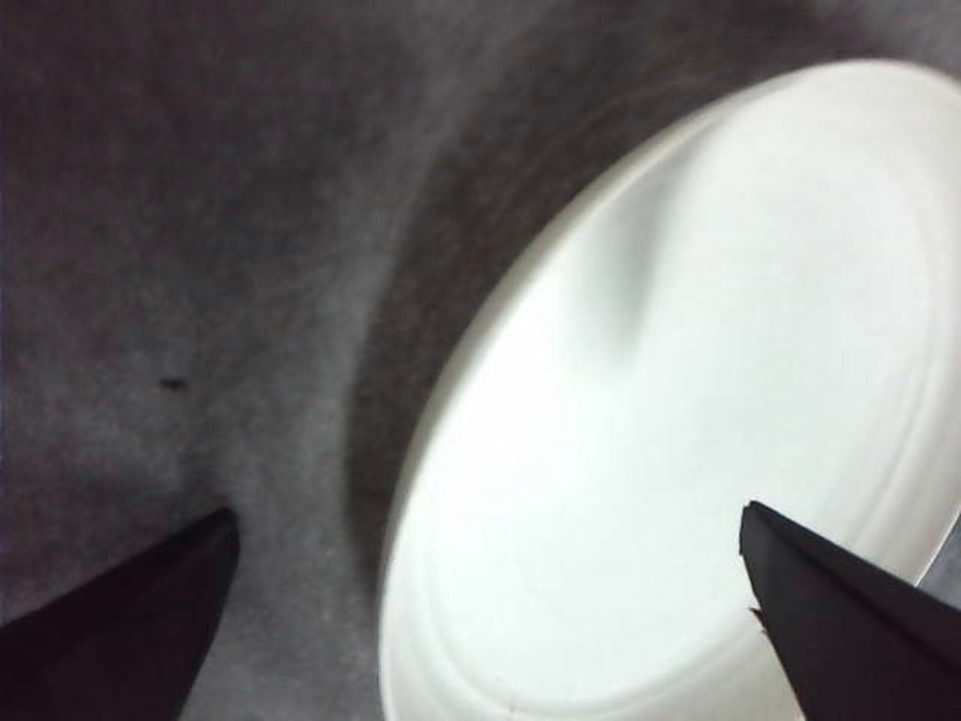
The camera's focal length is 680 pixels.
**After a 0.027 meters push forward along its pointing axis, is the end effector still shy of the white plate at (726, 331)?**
yes

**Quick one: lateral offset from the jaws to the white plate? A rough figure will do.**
0.06 meters to the right

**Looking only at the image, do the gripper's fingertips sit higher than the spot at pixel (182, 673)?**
yes

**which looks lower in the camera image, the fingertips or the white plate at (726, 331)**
the fingertips

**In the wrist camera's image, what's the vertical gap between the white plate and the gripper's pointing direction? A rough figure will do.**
0.02 meters up

